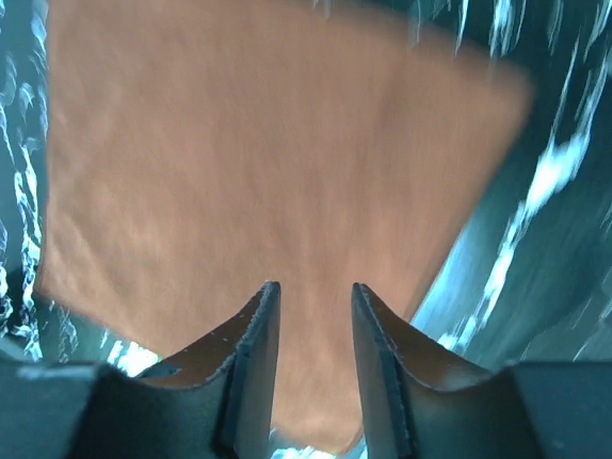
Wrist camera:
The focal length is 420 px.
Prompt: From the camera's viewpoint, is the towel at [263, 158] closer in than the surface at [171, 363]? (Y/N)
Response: N

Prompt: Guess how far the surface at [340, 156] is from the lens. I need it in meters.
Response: 0.236 meters

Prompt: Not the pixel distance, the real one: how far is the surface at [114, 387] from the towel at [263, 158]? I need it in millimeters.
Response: 224 millimeters

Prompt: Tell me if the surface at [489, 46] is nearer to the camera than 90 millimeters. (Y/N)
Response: N

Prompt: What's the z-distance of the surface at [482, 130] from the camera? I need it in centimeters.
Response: 20.4 centimeters

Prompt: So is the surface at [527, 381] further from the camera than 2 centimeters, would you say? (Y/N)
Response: Y

